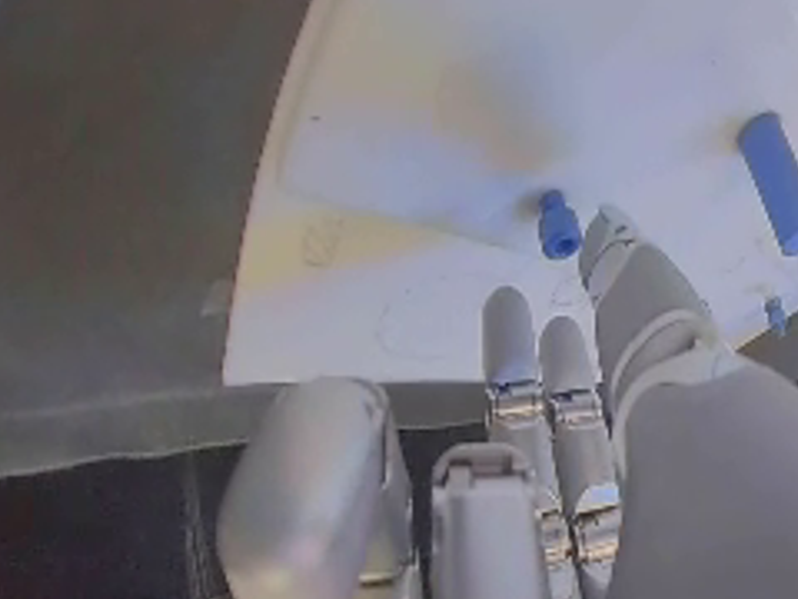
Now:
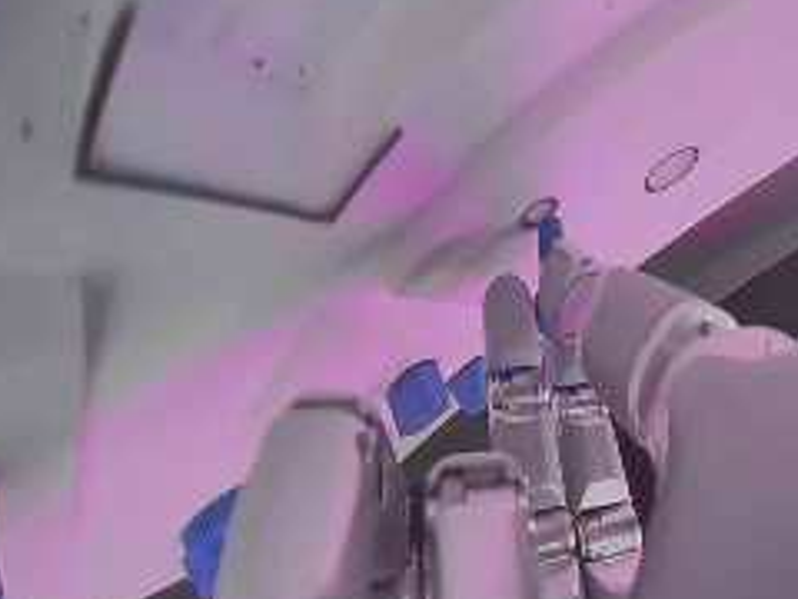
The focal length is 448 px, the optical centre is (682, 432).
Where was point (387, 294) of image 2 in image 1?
out of view
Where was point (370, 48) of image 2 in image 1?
out of view
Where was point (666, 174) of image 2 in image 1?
out of view
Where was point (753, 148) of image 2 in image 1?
out of view
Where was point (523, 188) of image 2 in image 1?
out of view
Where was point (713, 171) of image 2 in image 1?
out of view
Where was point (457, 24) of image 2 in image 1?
out of view
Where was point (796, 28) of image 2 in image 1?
out of view
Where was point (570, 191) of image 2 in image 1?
out of view
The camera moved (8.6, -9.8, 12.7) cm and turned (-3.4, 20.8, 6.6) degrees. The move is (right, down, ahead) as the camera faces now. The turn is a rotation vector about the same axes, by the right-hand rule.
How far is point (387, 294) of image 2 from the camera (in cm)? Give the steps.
In image 1: out of view, so can't triangulate
Depth ≈ 11.0 cm
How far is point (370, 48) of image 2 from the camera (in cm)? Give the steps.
In image 1: out of view, so can't triangulate
Depth ≈ 3.6 cm
